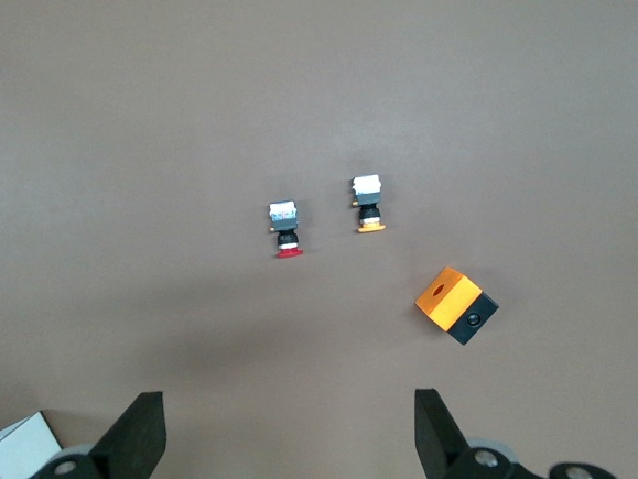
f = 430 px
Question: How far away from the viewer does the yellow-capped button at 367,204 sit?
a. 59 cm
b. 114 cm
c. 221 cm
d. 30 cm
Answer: a

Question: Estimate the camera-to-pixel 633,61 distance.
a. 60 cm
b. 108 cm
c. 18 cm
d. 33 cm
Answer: a

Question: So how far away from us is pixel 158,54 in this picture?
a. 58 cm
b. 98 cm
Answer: a

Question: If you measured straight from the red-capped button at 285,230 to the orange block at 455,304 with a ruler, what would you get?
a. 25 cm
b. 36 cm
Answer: a

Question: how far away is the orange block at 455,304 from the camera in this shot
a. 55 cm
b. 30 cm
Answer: a

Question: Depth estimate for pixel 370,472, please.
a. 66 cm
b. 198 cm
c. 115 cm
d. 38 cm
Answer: a

